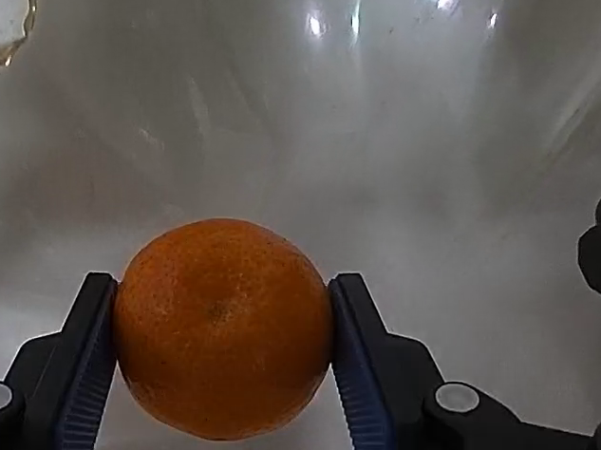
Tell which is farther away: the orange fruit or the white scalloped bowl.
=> the white scalloped bowl
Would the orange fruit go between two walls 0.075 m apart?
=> yes
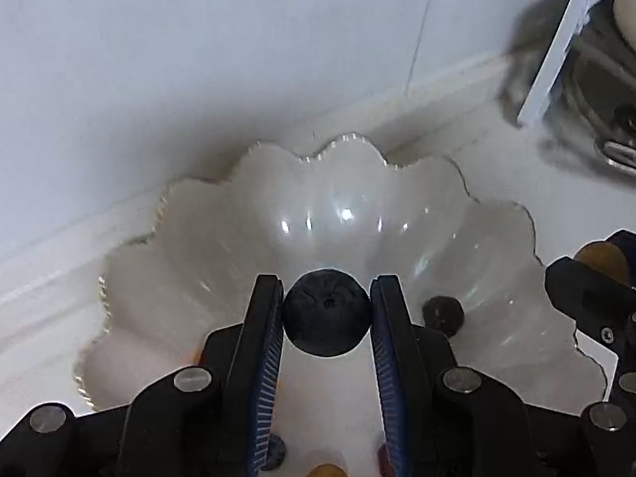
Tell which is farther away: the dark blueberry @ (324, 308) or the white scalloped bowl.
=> the white scalloped bowl
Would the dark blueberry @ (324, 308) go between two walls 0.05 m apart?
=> yes
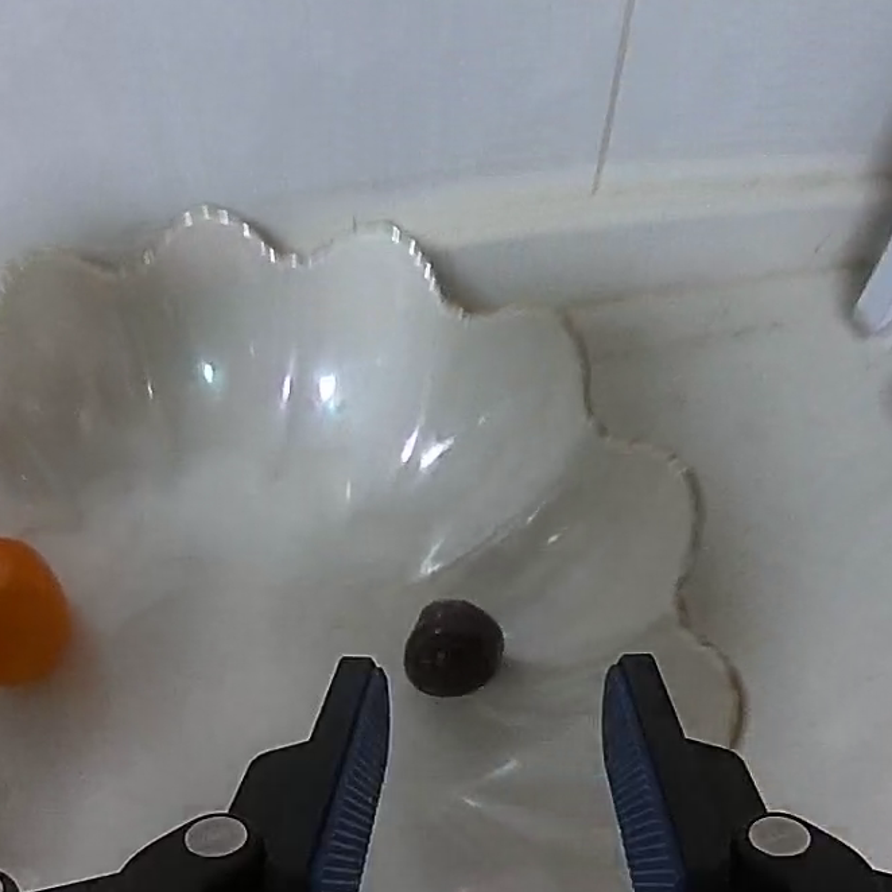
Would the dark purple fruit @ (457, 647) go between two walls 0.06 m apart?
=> yes
